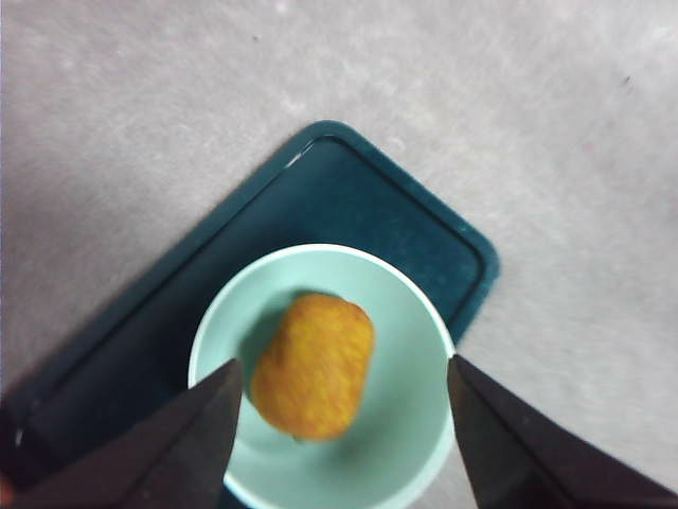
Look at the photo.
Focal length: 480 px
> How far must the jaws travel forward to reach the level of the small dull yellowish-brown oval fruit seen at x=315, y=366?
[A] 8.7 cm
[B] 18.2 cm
A
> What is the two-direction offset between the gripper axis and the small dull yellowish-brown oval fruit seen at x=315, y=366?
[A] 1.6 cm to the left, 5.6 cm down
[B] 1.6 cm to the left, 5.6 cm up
A
